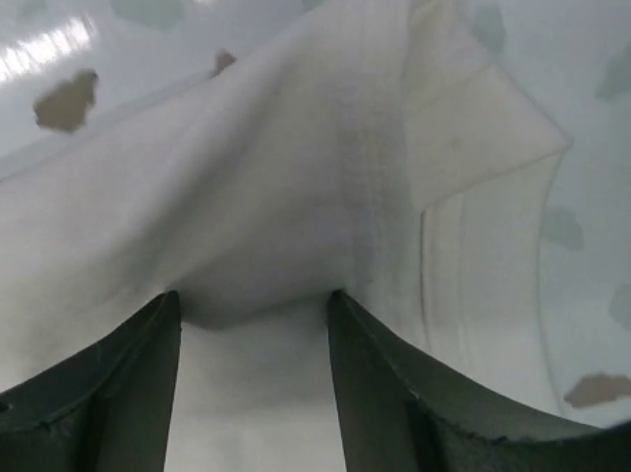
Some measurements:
Need the left-right offset of the cloth at pixel (269, 188) wrt the fingertips. Use cm.
Right: 0.4cm
How far is the cloth at pixel (269, 188) from where the picture was taken in cm?
13.7cm
